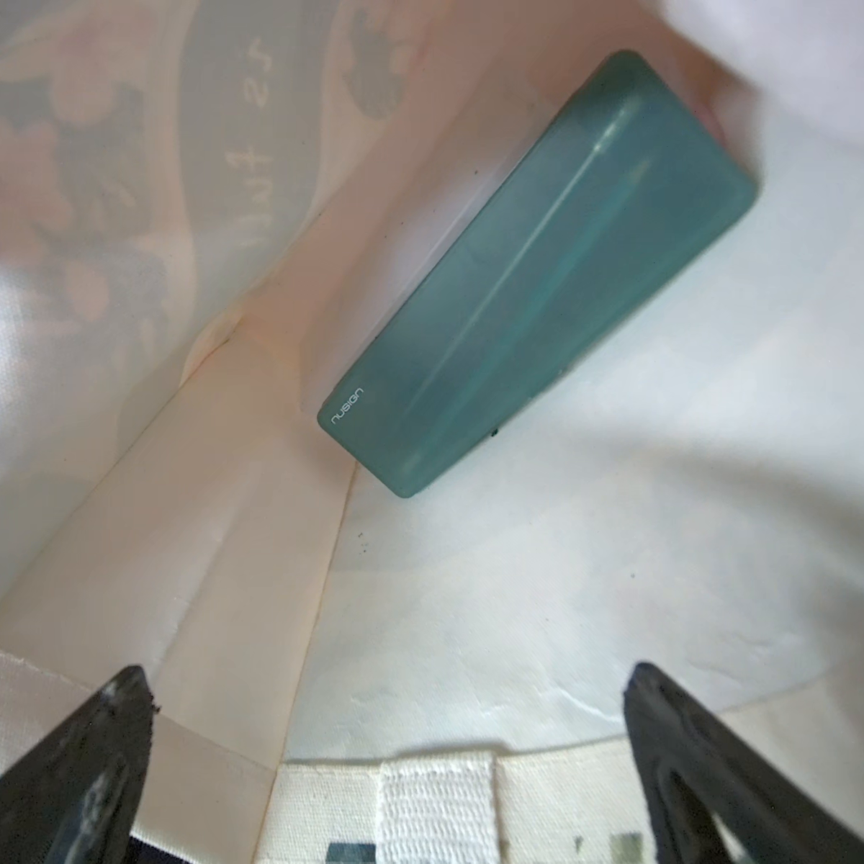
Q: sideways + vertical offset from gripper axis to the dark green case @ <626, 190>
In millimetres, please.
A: Right 89 mm, up 80 mm
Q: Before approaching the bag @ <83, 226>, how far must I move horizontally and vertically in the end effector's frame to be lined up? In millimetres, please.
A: Left 93 mm, up 72 mm
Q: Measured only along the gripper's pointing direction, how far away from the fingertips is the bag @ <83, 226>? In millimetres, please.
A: 96 mm
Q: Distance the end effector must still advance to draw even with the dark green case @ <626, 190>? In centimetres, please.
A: 13.4 cm
